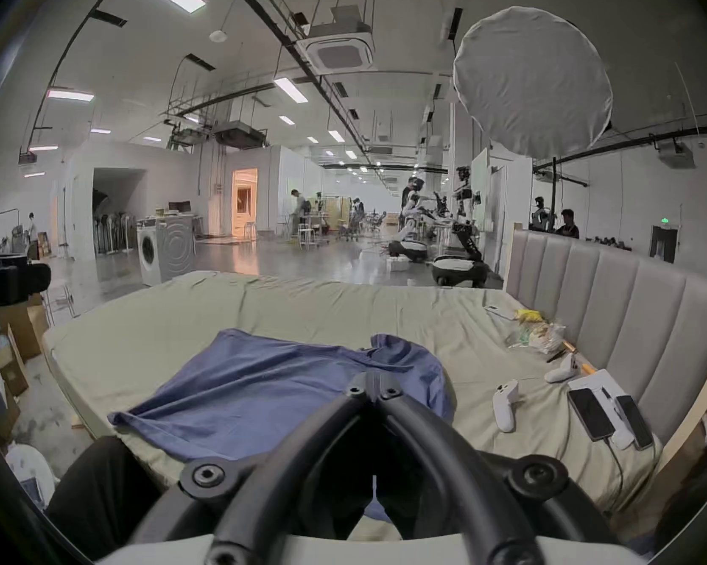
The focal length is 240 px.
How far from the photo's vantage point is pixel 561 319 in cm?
63.0

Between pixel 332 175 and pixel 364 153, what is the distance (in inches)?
50.63

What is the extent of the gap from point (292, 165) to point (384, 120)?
3.445 m

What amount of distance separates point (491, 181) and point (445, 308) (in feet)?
12.766

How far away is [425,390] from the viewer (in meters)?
0.471

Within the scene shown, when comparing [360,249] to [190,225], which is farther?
[360,249]

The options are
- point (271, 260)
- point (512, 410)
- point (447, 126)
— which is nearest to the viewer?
point (512, 410)

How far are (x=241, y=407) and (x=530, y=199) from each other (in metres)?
3.010

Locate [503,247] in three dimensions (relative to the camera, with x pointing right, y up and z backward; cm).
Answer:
(219.5, 50.6, -304.6)

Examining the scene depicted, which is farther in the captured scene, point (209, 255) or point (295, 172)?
point (295, 172)

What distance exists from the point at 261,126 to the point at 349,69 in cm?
493.6

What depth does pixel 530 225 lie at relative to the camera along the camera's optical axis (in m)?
2.199

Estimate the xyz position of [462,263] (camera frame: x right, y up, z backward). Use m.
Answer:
(1.314, 0.232, -2.713)

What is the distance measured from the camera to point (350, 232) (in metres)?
6.941

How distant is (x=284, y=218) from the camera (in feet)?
23.903

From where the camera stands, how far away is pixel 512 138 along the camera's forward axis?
956mm

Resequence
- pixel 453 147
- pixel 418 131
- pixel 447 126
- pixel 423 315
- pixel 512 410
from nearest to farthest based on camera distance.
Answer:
pixel 512 410 < pixel 423 315 < pixel 453 147 < pixel 447 126 < pixel 418 131

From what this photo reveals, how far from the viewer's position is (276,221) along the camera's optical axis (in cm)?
714.1

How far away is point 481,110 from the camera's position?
95.4 centimetres

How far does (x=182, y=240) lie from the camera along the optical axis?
8.012 ft

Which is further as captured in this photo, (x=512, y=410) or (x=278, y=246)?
(x=278, y=246)

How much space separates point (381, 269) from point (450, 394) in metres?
3.377

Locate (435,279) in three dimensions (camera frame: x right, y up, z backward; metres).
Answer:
(1.047, 0.039, -2.945)
